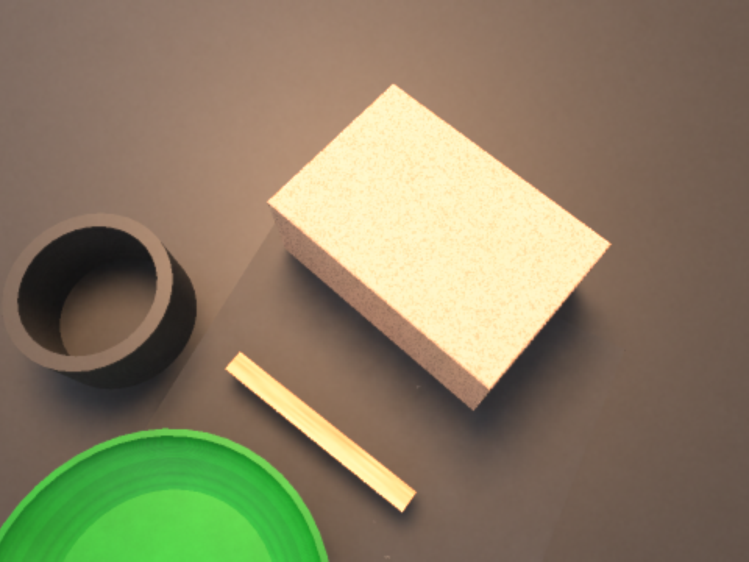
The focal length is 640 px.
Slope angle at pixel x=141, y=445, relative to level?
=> 45 degrees.
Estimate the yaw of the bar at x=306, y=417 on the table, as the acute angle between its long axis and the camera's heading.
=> 49 degrees.
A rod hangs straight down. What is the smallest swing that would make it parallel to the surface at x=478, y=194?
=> 90 degrees.
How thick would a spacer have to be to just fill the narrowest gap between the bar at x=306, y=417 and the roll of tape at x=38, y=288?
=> 0.04 metres.
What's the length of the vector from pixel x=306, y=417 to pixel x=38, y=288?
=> 0.17 metres.
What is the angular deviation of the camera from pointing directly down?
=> 20 degrees.
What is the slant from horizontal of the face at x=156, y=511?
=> 0 degrees.
